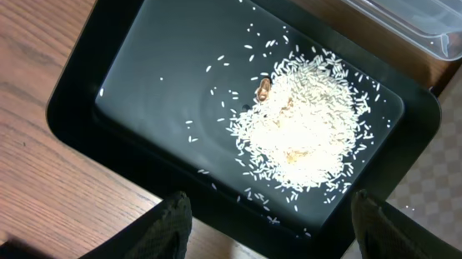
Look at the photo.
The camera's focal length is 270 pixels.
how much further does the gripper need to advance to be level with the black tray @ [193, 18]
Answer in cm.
17.5 cm.
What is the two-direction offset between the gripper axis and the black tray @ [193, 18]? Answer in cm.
Left by 6.5 cm, up by 4.0 cm.
